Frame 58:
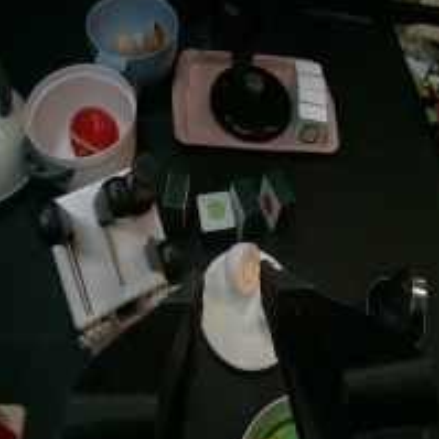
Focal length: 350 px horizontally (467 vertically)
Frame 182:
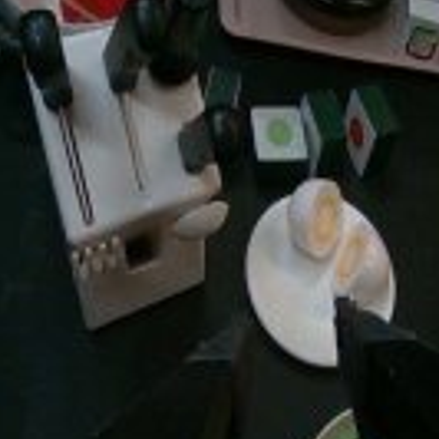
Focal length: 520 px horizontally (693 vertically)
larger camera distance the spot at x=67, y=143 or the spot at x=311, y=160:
The spot at x=311, y=160
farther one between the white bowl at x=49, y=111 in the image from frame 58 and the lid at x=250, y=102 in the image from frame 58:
The lid
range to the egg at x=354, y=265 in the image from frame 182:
33 centimeters
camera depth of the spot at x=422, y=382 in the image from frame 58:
7 centimeters
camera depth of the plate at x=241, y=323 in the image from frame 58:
34 centimeters
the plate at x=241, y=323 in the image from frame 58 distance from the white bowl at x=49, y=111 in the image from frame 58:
29 centimeters
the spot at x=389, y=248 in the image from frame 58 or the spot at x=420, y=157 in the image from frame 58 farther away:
The spot at x=420, y=157 in the image from frame 58
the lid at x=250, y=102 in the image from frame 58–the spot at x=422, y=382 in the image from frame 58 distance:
43 centimeters
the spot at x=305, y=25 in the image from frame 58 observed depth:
61 centimeters
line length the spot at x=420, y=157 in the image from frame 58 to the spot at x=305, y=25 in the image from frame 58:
26 centimeters
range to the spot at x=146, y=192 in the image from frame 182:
23 centimeters
